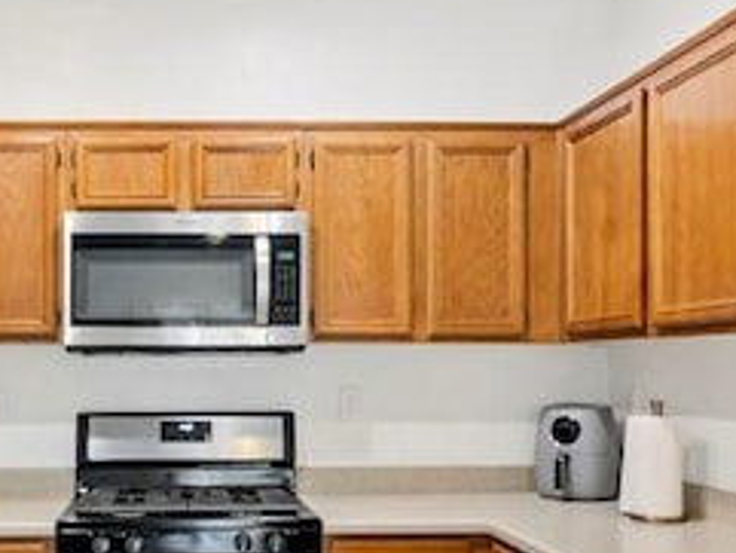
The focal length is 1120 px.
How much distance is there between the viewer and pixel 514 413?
13.2 feet

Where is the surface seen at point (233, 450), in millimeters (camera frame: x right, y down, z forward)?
(-468, 607, 3814)

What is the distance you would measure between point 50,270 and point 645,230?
1.83 m

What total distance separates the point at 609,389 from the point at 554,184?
2.64 feet

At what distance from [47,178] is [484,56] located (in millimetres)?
1592

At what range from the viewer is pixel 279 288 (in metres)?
3.55

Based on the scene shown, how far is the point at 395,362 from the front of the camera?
13.1 ft

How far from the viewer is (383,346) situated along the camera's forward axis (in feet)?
13.0

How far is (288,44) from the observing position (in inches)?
158

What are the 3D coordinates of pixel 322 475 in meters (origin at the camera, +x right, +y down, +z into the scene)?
(-0.16, 0.70, 3.88)

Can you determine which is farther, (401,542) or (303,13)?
(303,13)

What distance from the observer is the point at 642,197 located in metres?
3.03

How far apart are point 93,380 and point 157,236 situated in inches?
25.2

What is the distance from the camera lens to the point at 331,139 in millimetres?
3710

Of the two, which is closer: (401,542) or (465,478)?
(401,542)

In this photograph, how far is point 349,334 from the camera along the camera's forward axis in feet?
12.0

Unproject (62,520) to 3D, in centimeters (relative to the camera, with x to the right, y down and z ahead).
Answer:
(-89, 71, 314)

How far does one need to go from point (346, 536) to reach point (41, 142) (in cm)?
159

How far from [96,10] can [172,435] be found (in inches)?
58.8

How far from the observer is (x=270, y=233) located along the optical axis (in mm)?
3559
